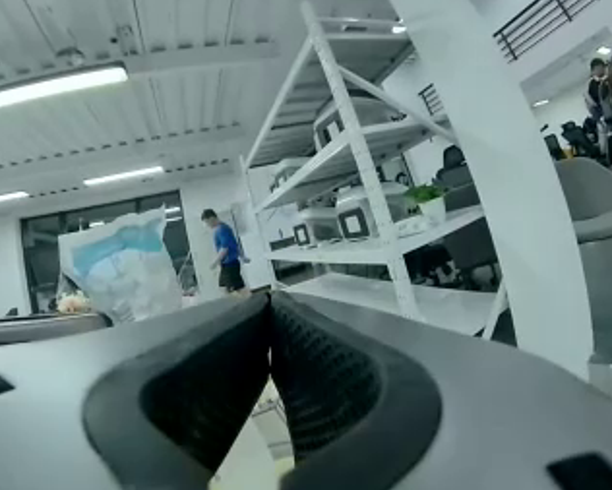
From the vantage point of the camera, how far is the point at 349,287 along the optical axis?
2292 millimetres

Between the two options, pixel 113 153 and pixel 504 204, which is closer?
pixel 504 204

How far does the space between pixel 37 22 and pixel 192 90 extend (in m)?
1.71

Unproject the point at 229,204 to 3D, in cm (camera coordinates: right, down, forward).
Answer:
(-139.3, -70.6, 521.2)

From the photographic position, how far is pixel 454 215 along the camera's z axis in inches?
46.94

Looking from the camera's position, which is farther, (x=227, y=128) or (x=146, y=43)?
(x=227, y=128)

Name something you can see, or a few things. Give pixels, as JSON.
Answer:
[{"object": "bag", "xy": [122, 266]}]

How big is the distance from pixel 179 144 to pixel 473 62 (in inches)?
152.51

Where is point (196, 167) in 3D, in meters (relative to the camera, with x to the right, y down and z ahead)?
(-1.962, -1.321, 4.868)

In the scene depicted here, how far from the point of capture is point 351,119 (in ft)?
2.98

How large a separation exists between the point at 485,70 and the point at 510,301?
0.87 metres

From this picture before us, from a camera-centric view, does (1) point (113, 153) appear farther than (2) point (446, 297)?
Yes

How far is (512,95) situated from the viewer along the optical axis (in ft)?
2.87

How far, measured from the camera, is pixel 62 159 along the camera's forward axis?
323.0 cm

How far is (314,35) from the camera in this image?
890 mm

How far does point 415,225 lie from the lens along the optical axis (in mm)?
1070

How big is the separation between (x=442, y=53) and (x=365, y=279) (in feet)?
5.70

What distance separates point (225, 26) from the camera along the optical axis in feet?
6.00
